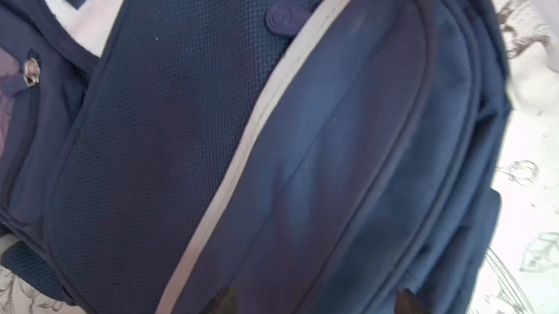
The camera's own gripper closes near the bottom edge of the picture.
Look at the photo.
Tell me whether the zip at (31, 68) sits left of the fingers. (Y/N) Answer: Y.
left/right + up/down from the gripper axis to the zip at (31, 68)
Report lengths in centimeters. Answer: left: 17.8; up: 6.1
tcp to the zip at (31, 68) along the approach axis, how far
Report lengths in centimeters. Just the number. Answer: 11.1
